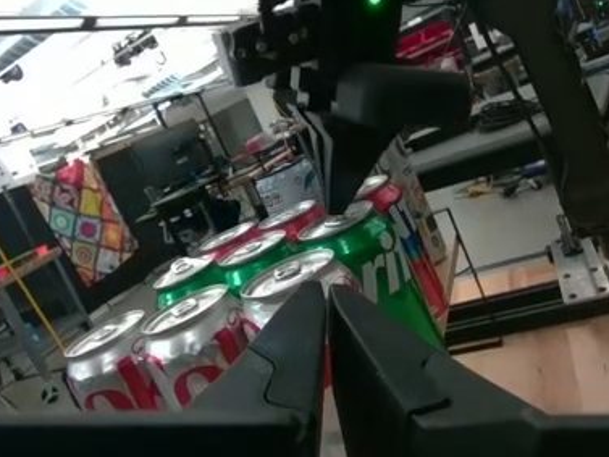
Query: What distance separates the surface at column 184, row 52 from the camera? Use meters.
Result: approx. 4.770 m
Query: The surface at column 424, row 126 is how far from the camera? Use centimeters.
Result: approx. 25.9 cm
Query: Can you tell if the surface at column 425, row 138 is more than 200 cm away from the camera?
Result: no
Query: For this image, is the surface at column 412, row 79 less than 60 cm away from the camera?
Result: yes
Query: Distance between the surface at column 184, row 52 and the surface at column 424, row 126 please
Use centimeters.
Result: approx. 492.5 cm
